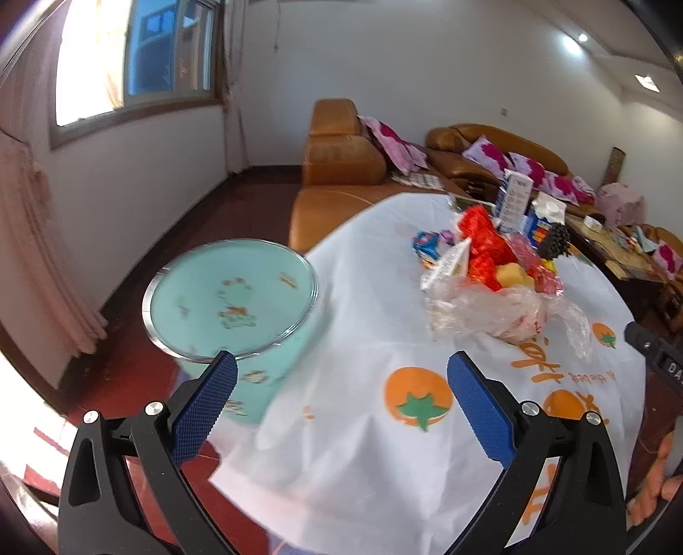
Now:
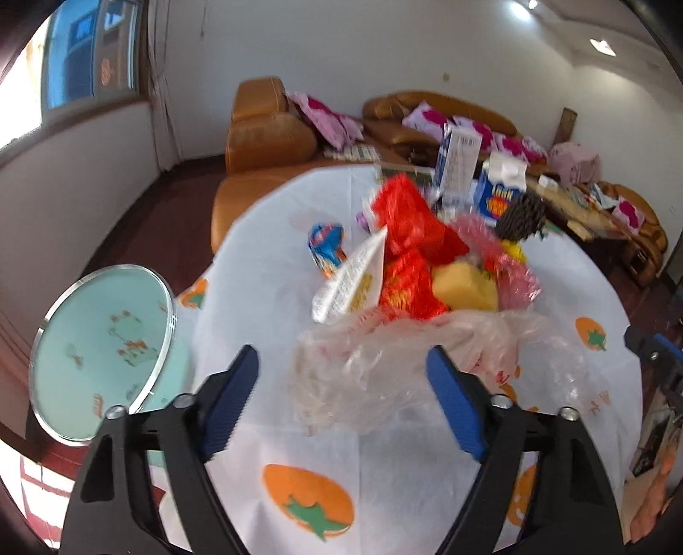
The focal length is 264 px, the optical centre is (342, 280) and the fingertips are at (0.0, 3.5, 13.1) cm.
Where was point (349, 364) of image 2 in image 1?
[459, 299]
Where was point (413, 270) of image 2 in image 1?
[485, 264]
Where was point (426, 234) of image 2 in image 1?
[493, 244]
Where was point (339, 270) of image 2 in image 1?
[438, 261]
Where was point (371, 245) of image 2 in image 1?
[459, 247]
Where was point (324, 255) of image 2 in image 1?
[426, 252]
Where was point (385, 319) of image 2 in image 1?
[473, 284]
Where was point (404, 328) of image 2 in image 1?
[483, 290]
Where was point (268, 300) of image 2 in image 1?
[391, 274]
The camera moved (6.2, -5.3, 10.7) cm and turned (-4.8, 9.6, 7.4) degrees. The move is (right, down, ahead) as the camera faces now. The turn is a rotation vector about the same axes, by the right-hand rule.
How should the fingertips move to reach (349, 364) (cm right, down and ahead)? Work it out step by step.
Same point in image 1: (459, 299)
Lens distortion: small
With the camera's turn undone = (459, 299) rotated by (4.8, -9.6, -7.4) degrees = (409, 265)
Disparity in y = 265 - 364 = -99 px
Pixels from centre = 265 - 280 = -15 px
Depth = (focal length · move down - pixels from centre · move ahead) / disparity = (264 · (-5.3) - (-15) · 10.7) / (-99) = (-1399.2 - (-160.5)) / (-99) = -1238.7 / (-99) = 12.5 cm
Right of the camera = (x - centre x) · depth / focal length = (349 - 342) · 12.5 / 264 = 0.3 cm
Down from the camera = (y - centre y) · depth / focal length = (364 - 280) · 12.5 / 264 = 4.0 cm
From the fingertips = (right, down, depth) - fingertips = (0.3, 4.0, 12.5) - (0.0, 3.5, 13.1) = (0.3, 0.5, -0.6) cm
Between the fingers? yes
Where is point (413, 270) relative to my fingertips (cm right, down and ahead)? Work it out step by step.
Same point in image 1: (485, 264)
Lens distortion: too large to triangulate
Depth by eye ≈ 18.4 cm
Right of the camera ≈ 5.1 cm
Down from the camera ≈ -0.7 cm
From the fingertips = (right, down, depth) - fingertips = (5.1, -0.7, 18.4) - (0.0, 3.5, 13.1) = (5.1, -4.2, 5.3) cm
Between the fingers? no
